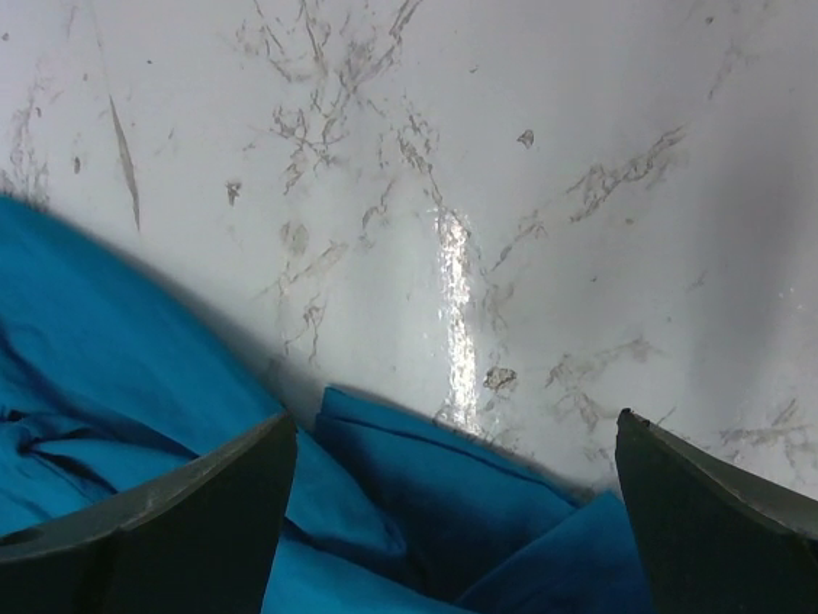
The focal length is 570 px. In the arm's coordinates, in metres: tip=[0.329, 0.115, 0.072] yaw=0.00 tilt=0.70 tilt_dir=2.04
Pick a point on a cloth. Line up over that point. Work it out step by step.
Cloth: at (437, 572)
Going straight down, the gripper lands at: (513, 369)
Offset right in the picture ≈ -0.027 m
Offset up in the picture ≈ -0.083 m
Picture right, in the arm's axes = (cos(yaw), sin(yaw)) = (cos(0.00), sin(0.00)) = (1.000, 0.000)
Picture up, in the arm's axes = (-sin(yaw), cos(yaw)) = (0.000, 1.000)
Move = offset right × picture right + offset up × picture up = -0.027 × (1.000, 0.000) + (-0.083) × (0.000, 1.000) = (-0.027, -0.083) m
Target = tip + move = (0.329, 0.115) + (-0.027, -0.083) = (0.302, 0.032) m
Length of the move = √((-0.027)² + (-0.083)²) = 0.087 m
Already lined up (within 0.02 m)? 0.087 ≥ 0.02, so no
